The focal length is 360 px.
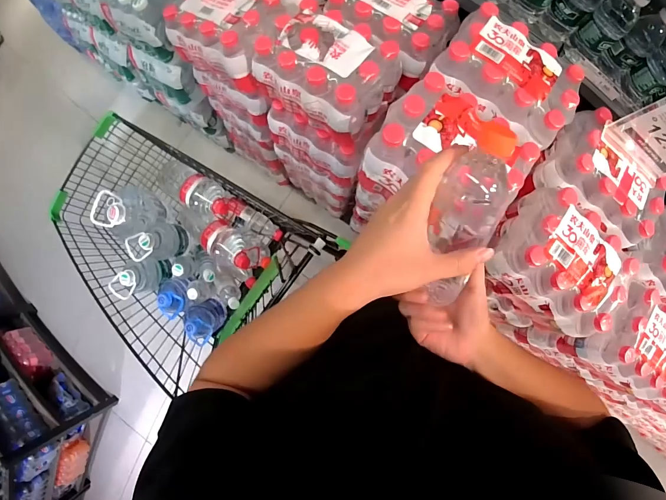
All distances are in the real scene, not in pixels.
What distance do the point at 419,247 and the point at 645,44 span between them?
1.983 ft

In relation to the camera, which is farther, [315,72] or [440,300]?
[315,72]

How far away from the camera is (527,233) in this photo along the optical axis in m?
0.53

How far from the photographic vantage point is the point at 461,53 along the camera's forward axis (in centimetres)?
48.2

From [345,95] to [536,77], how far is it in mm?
314

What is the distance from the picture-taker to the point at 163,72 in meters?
0.84

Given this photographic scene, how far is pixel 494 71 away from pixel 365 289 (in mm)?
420

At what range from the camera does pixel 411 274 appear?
30.0 centimetres

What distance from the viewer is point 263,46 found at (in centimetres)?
56.2

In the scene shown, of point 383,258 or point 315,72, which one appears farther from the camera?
point 315,72

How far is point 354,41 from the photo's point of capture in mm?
548

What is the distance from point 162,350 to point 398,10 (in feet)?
2.98

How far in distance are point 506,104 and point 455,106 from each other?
0.13 meters

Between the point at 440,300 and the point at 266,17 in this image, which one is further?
the point at 266,17

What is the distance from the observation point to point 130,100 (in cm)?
177.0

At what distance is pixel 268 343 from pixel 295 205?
1.19 meters

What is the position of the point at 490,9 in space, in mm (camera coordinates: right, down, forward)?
(254, -418, 477)

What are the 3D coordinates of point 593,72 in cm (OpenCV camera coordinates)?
(47.2, -34.3, 48.6)

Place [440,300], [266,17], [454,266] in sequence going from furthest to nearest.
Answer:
[266,17] > [440,300] > [454,266]

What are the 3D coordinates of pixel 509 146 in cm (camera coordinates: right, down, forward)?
(14.3, -8.8, 26.5)

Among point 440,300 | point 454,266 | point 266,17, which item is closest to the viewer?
point 454,266

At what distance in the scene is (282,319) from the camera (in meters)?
0.34

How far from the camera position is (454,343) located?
366 millimetres
